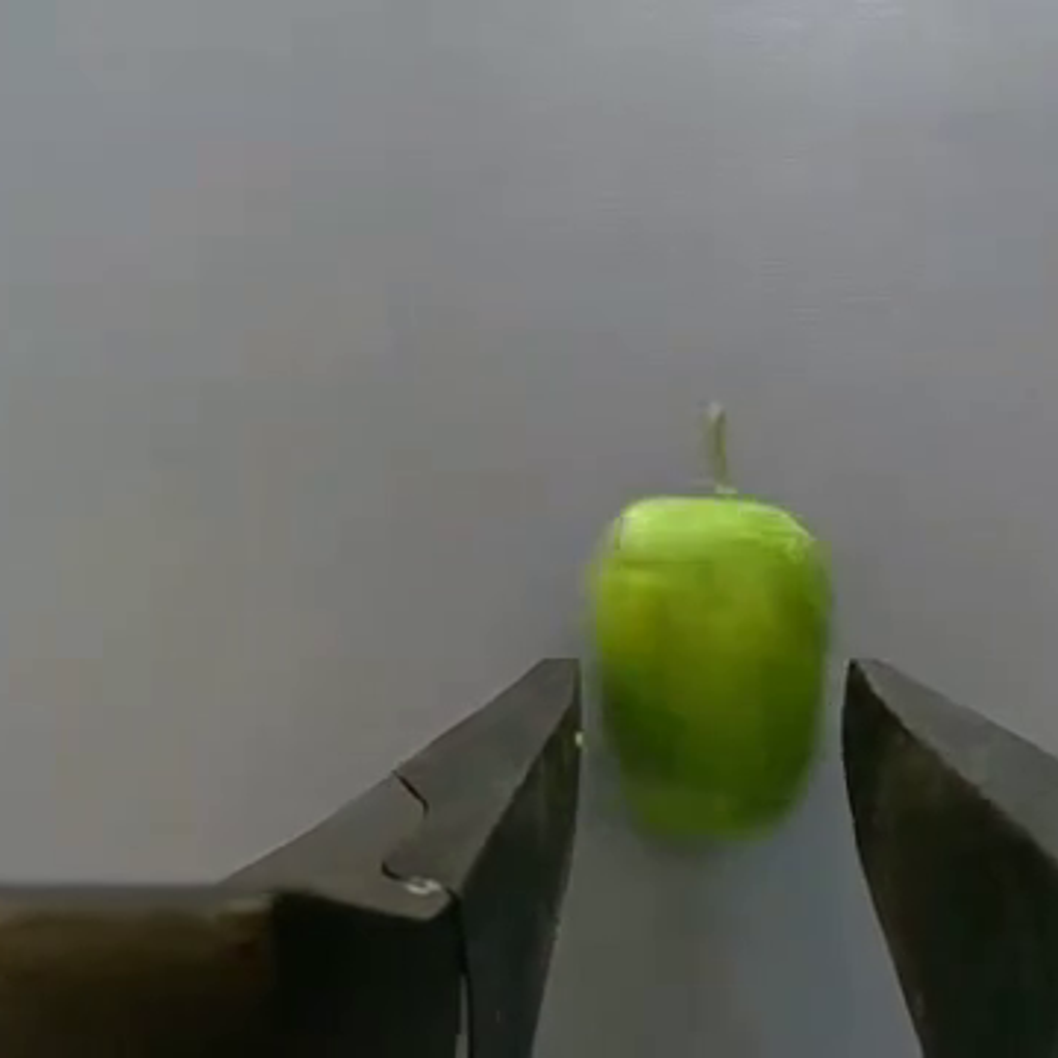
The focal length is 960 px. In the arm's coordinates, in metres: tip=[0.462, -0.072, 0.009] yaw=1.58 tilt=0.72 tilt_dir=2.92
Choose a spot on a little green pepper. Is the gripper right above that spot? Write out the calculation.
Little green pepper: at (706, 653)
Where the gripper would land: (715, 705)
Error right in the picture: about -0.001 m
Error up in the picture: about 0.006 m
Picture right, in the arm's axes = (cos(yaw), sin(yaw)) = (cos(1.58), sin(1.58)) = (-0.009, 1.000)
Picture up, in the arm's axes = (-sin(yaw), cos(yaw)) = (-1.000, -0.009)
Move = error right * picture right + error up * picture up = -0.001 * (-0.009, 1.000) + 0.006 * (-1.000, -0.009) = (-0.006, -0.001) m
Target = tip + move = (0.462, -0.072) + (-0.006, -0.001) = (0.456, -0.073) m
Distance to move = sqrt((-0.006)^2 + (-0.001)^2) = 0.006 m
Lined up (within 0.02 m)? 0.006 < 0.02, so yes
